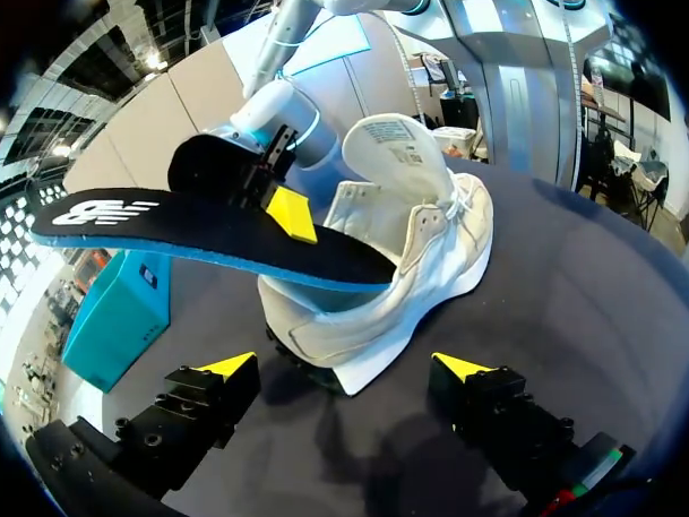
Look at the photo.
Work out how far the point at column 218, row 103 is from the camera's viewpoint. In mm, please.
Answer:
1562 millimetres
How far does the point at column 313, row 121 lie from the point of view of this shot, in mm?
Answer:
299 millimetres
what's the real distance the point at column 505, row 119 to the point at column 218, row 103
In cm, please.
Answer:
212.7 centimetres
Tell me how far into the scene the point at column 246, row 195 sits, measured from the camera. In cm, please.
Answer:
18.9 centimetres
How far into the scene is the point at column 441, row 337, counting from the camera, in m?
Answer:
0.195 metres
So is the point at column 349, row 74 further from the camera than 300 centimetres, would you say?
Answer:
no
